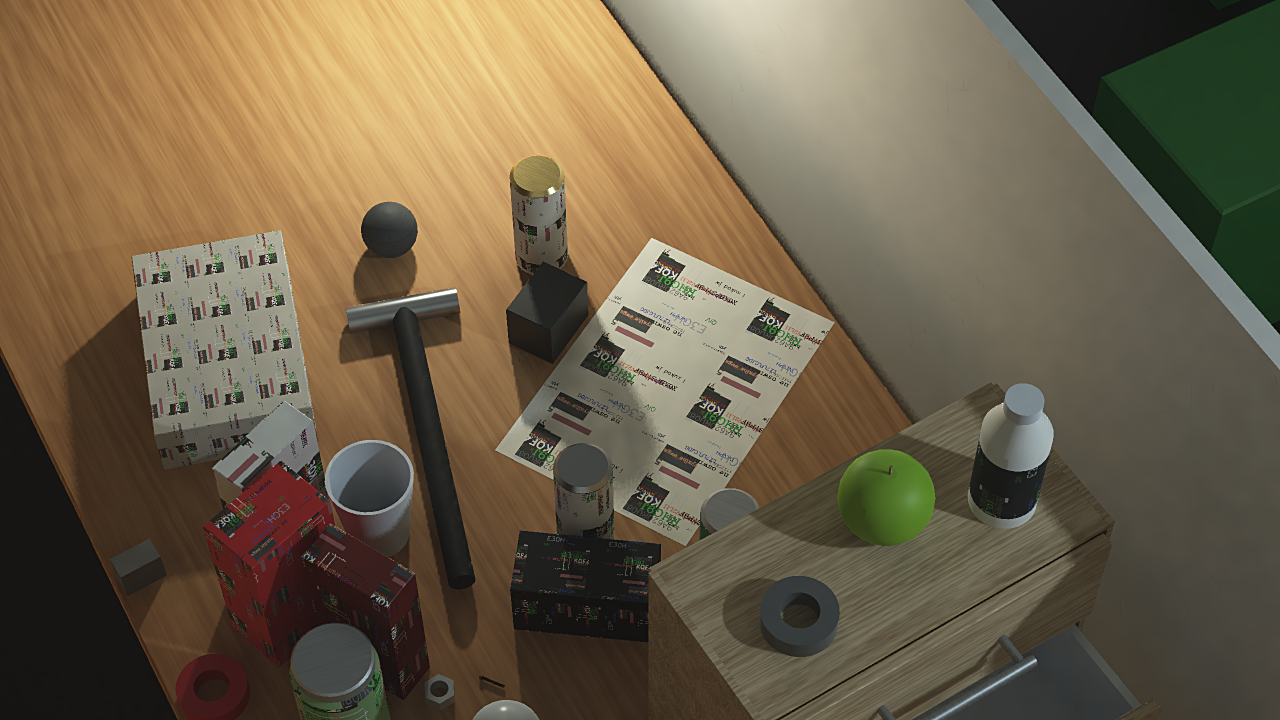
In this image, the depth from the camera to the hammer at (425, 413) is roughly 7.6 ft.
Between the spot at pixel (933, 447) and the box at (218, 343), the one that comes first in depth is the spot at pixel (933, 447).
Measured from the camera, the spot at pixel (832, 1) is 7.6 ft away.
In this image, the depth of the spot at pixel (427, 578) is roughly 7.3 ft.
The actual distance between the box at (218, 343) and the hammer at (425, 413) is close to 0.7 ft.
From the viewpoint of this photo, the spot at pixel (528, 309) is 7.7 ft away.
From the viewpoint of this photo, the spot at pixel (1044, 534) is 6.4 ft away.
